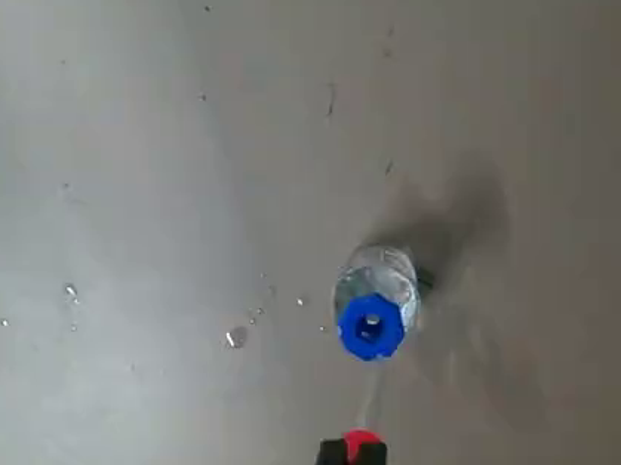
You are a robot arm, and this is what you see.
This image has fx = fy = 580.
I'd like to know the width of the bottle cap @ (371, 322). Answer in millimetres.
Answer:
Something like 33mm.
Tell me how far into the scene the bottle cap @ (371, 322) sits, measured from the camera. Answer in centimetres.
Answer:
The camera is 31cm from the bottle cap @ (371, 322).
